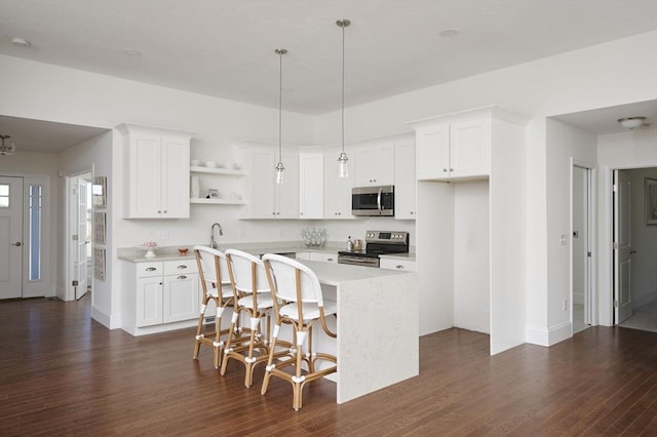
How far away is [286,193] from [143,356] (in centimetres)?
301

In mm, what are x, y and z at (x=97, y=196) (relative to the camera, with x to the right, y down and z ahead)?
(-2874, -274, 5793)

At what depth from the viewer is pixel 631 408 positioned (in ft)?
10.4

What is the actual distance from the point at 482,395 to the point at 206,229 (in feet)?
13.3

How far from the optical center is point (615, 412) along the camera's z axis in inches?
122

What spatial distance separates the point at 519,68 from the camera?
4.93 metres

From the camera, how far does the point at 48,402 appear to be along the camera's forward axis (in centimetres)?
326

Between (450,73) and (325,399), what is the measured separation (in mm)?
3739

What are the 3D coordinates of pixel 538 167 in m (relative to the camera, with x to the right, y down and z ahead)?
(2.14, -0.52, 4.75)

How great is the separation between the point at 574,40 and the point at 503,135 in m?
1.03

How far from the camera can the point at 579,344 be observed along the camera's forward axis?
4754mm

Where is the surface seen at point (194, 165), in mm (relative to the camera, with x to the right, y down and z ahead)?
(-1691, -667, 5891)

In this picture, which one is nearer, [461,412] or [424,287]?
[461,412]

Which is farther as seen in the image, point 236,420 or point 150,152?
point 150,152

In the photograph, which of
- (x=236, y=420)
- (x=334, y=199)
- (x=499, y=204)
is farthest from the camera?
(x=334, y=199)

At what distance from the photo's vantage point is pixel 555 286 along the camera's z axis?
15.9 ft

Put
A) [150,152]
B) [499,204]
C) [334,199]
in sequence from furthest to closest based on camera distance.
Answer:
[334,199], [150,152], [499,204]

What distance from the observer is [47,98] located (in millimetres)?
4977

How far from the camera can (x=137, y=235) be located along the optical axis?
557cm

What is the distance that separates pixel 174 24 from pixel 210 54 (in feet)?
2.46

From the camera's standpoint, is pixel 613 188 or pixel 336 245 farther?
pixel 336 245

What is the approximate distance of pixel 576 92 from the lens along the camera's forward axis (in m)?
4.53

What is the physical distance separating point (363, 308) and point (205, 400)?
1.28 meters
